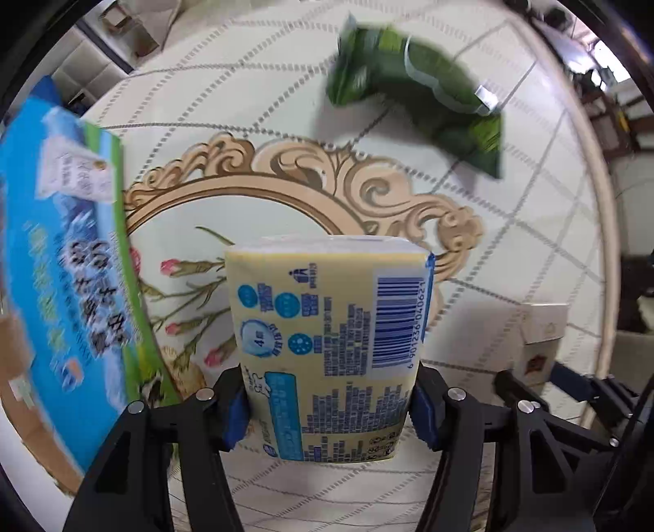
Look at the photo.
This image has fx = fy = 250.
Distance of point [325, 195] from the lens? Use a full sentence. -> Point [325, 195] lies at roughly 0.138 meters from the camera.
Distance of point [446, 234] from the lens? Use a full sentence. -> Point [446, 234] lies at roughly 0.140 meters from the camera.
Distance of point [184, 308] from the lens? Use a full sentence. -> Point [184, 308] lies at roughly 0.145 meters from the camera.
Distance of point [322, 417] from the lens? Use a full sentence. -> Point [322, 417] lies at roughly 0.081 meters from the camera.
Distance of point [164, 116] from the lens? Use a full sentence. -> Point [164, 116] lies at roughly 0.130 meters from the camera.
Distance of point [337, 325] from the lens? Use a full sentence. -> Point [337, 325] lies at roughly 0.074 meters from the camera.
